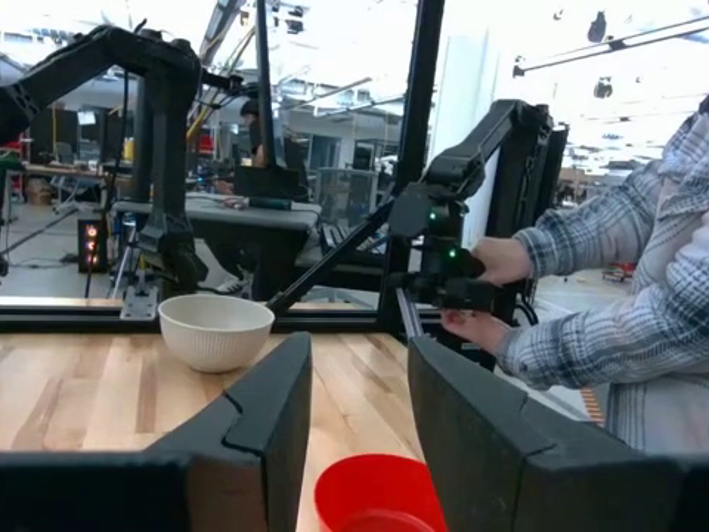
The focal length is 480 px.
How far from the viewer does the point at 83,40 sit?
0.557m

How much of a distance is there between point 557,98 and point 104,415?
456.7 cm

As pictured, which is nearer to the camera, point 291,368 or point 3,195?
point 291,368

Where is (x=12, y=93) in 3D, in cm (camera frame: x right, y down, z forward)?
(-37.1, -18.7, 48.8)

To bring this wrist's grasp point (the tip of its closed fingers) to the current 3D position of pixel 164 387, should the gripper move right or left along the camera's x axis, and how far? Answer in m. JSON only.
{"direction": "left", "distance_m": 0.228}

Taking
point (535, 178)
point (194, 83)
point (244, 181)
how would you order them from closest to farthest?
point (194, 83), point (535, 178), point (244, 181)

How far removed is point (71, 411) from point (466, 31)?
3972 mm

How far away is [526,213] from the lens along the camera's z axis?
0.890 meters

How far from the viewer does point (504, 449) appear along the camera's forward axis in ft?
0.211

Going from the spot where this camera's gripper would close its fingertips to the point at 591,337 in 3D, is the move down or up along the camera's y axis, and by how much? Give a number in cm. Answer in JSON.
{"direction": "down", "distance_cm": 5.3}

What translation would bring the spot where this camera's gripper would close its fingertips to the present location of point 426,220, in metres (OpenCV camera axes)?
(0.086, -0.076, 0.492)

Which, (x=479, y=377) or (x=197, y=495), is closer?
(x=197, y=495)

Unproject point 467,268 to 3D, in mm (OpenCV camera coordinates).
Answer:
(140, 3, 613)

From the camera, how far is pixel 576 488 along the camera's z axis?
0.050 metres

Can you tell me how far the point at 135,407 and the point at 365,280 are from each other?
52.2 cm

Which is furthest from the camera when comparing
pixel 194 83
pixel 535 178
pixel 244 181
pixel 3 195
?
pixel 244 181

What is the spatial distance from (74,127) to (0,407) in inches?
165.43

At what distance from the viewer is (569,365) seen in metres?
0.517

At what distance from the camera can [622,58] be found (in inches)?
157.21

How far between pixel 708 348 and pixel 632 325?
5.8cm

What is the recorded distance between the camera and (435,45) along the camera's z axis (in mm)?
763

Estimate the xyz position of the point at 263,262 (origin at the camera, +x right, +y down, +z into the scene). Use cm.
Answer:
(-22.2, -0.9, 115.0)

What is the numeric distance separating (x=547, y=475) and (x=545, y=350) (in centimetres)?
51.9

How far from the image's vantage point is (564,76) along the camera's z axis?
420.1cm

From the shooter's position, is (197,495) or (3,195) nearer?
(197,495)

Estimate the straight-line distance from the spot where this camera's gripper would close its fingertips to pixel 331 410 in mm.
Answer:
475

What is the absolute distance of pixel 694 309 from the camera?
0.430 m
